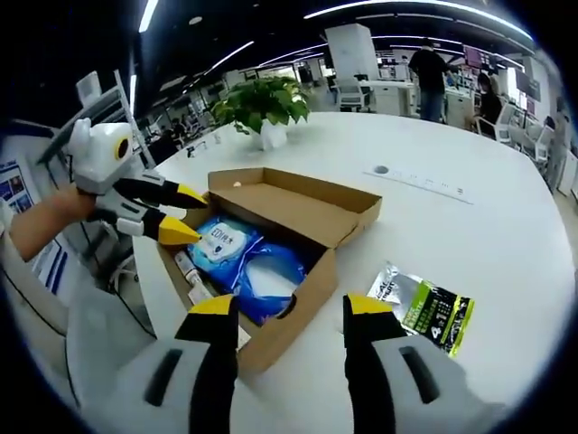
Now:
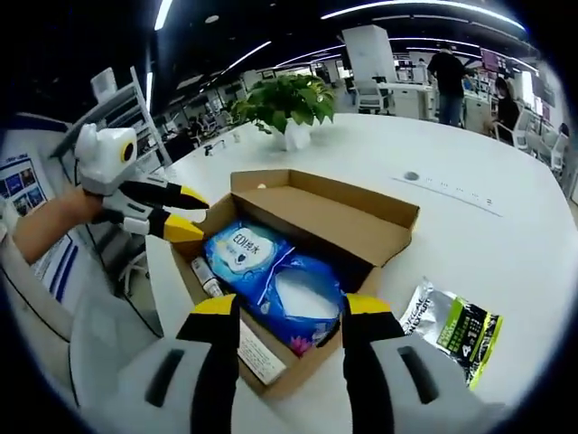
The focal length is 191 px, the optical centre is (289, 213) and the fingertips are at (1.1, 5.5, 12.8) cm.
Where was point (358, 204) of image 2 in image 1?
[323, 197]
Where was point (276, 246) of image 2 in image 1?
[248, 236]
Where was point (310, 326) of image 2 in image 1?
[275, 305]
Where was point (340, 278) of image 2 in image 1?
[301, 262]
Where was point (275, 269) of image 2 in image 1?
[246, 257]
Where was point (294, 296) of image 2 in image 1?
[263, 279]
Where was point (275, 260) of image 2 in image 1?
[246, 248]
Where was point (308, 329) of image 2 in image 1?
[273, 307]
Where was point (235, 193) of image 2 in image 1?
[212, 192]
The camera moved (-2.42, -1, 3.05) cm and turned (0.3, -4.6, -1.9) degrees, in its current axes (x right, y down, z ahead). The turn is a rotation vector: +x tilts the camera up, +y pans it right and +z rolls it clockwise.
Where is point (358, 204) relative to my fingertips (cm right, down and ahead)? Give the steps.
Match in image 1: (323, 197)
Lens distortion: too large to triangulate
Estimated depth ≈ 32.4 cm
Right of the camera ≈ 12.2 cm
Down from the camera ≈ -1.6 cm
From the fingertips = (right, down, depth) - fingertips = (12.2, -1.6, 32.4) - (1.1, 5.5, 12.8) = (11.1, -7.1, 19.6) cm
Between the fingers? no
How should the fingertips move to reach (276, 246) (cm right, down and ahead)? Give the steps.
Match in image 1: (248, 236)
Lens distortion: too large to triangulate
Estimated depth ≈ 27.0 cm
Right of the camera = (x - centre x) × depth / focal length = (276 - 289) × 27.0 / 191 = -1.8 cm
Down from the camera = (y - centre y) × depth / focal length = (246 - 213) × 27.0 / 191 = 4.7 cm
From the fingertips = (right, down, depth) - fingertips = (-1.8, 4.7, 27.0) - (1.1, 5.5, 12.8) = (-2.9, -0.8, 14.2) cm
Between the fingers? no
